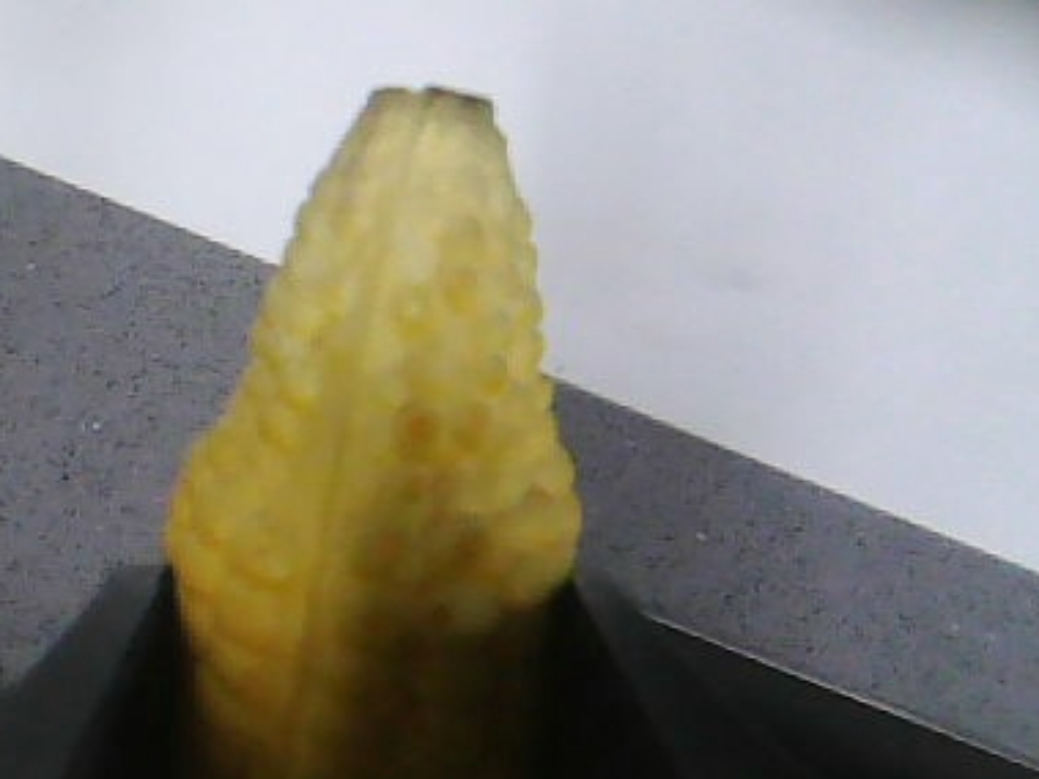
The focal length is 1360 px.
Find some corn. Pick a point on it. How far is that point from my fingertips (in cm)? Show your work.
Where the fingertips would meet: pixel (369, 662), depth ≈ 12.0 cm
Corn: pixel (376, 511), depth ≈ 10.0 cm
Ahead = object depth - fingertip depth = 10.0 - 12.0 = -2.0 cm
Right of the fingertips ≈ 0.1 cm
Down from the fingertips ≈ -1.6 cm
Distance = sqrt(ahead^2 + right^2 + down^2) = sqrt((-2.0)^2 + 0.1^2 + (-1.6)^2) = 2.6 cm
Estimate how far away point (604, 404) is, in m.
0.612
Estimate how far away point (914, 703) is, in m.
0.570
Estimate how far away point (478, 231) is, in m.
0.103
